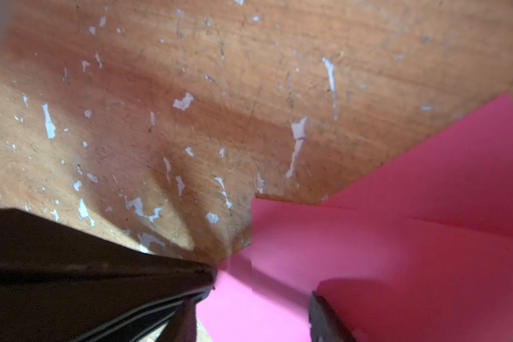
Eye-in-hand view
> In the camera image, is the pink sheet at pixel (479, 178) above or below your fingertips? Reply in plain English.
In the camera image, the pink sheet at pixel (479, 178) is above the fingertips.
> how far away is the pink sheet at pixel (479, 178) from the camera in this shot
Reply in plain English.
The photo places the pink sheet at pixel (479, 178) at a depth of 6.9 cm.
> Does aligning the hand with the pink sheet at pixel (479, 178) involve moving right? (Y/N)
Y
